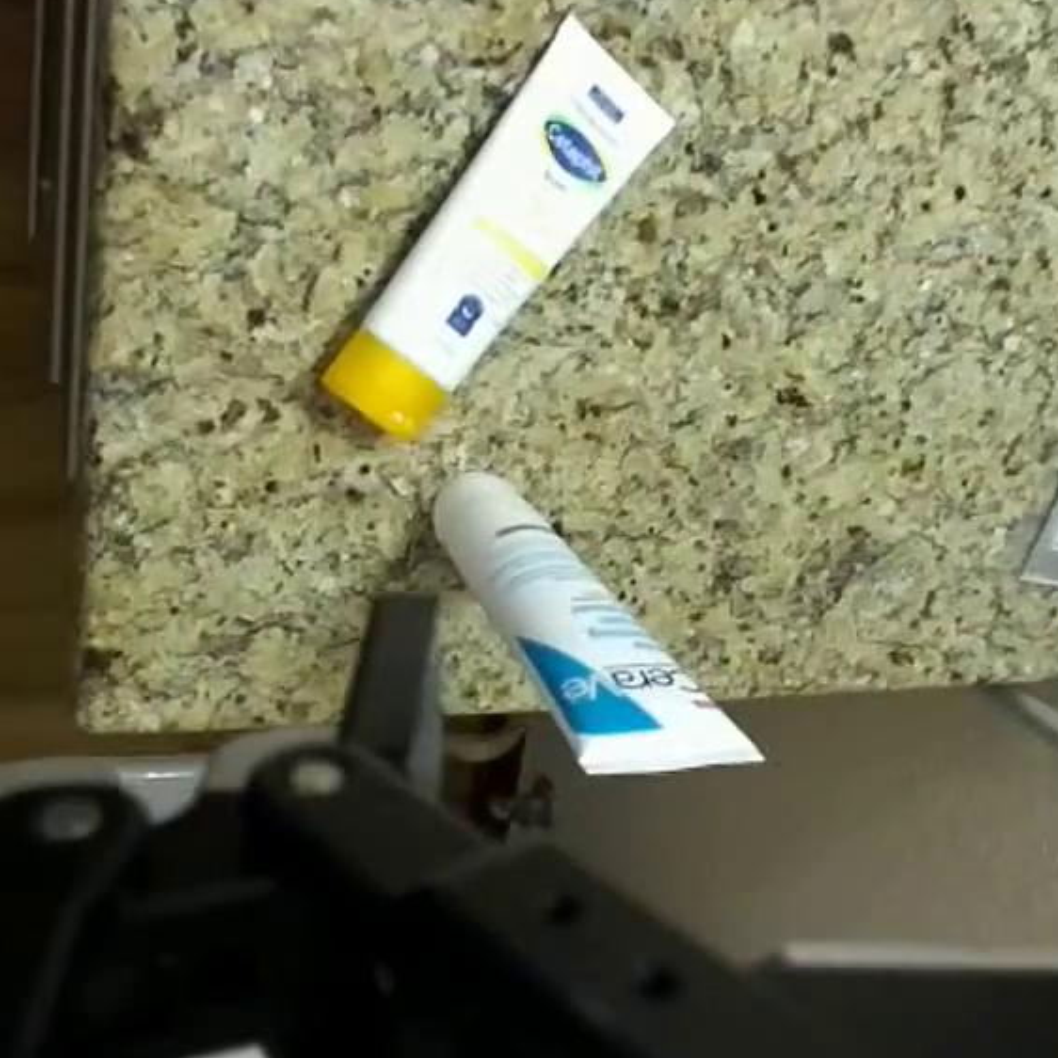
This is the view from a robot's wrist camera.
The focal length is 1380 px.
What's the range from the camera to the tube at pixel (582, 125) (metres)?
Roughly 0.517 metres from the viewpoint.
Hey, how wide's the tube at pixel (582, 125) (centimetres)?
My estimate is 4.8 centimetres.
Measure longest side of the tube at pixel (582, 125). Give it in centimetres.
Roughly 16.4 centimetres.
